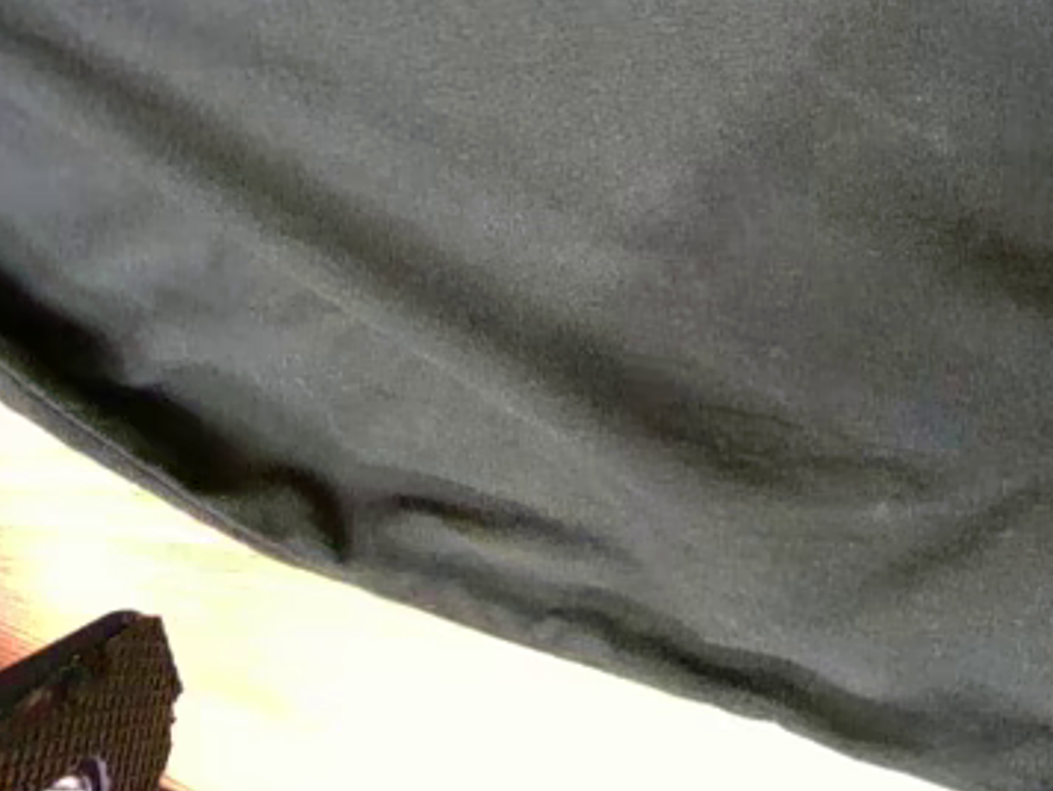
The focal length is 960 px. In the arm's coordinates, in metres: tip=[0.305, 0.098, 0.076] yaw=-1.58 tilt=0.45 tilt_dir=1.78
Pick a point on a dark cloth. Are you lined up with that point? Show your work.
Dark cloth: at (786, 231)
Where the gripper would land: (839, 290)
Error right in the picture ≈ -0.010 m
Error up in the picture ≈ 0.008 m
Picture right, in the arm's axes = (cos(yaw), sin(yaw)) = (cos(-1.58), sin(-1.58)) = (-0.009, -1.000)
Picture up, in the arm's axes = (-sin(yaw), cos(yaw)) = (1.000, -0.009)
Move = error right × picture right + error up × picture up = -0.010 × (-0.009, -1.000) + 0.008 × (1.000, -0.009) = (0.008, 0.010) m
New position = tip + move = (0.305, 0.098) + (0.008, 0.010) = (0.313, 0.108) m
Length of the move = √(0.008² + 0.010²) = 0.013 m
Lined up (within 0.02 m)? 0.013 < 0.02, so yes
